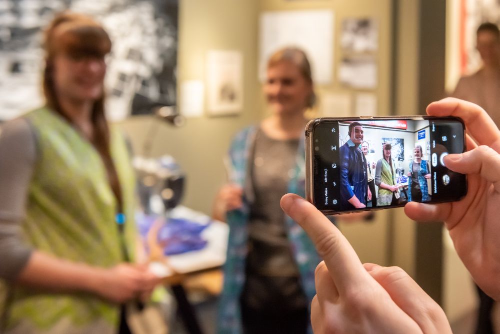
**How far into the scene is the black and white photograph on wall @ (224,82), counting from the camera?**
10.2 feet

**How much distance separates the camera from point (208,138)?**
10.1 feet

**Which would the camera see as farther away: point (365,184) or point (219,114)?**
point (219,114)

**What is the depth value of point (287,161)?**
5.7 feet

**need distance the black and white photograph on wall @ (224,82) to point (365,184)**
7.7 feet

